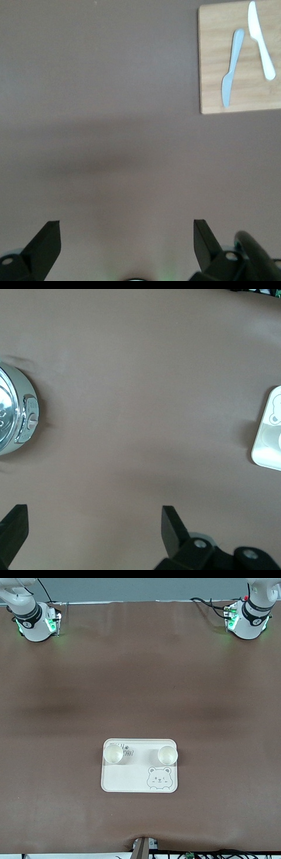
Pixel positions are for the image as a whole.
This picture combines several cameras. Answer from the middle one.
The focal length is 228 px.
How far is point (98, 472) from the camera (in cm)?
63.9
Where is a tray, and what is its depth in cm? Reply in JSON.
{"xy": [270, 455], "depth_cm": 60.6}
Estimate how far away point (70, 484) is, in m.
0.644
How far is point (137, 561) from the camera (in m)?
0.659
